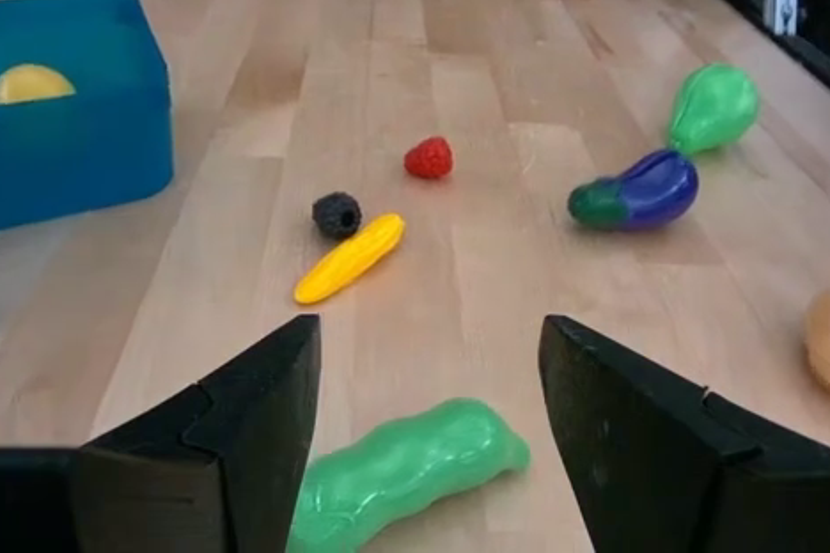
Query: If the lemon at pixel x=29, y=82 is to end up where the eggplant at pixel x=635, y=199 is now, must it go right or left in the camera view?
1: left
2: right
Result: 2
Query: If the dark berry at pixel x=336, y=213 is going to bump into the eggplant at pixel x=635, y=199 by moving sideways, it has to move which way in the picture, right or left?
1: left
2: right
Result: 2
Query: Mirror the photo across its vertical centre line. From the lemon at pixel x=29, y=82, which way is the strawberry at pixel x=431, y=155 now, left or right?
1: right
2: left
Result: 2
